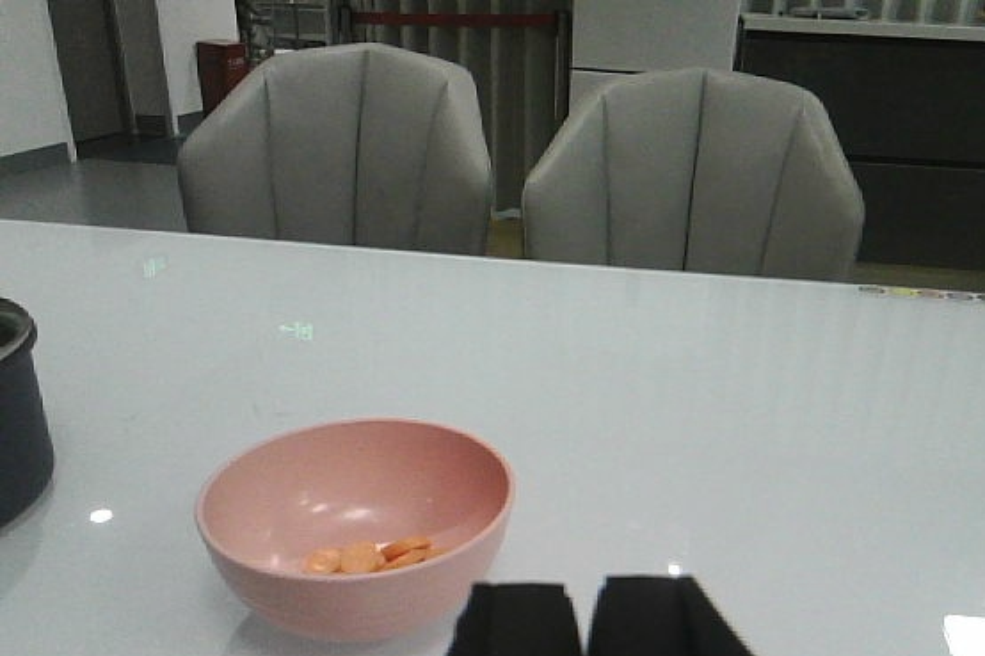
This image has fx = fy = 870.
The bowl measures 0.121 meters across.
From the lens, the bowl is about 0.430 meters away.
